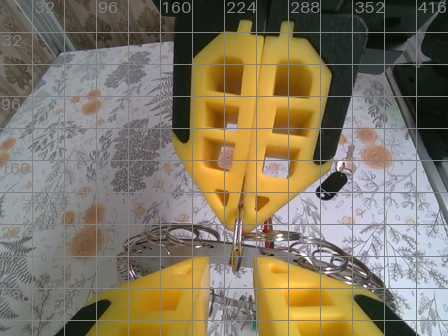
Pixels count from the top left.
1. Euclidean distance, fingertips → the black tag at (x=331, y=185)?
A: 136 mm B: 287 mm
B
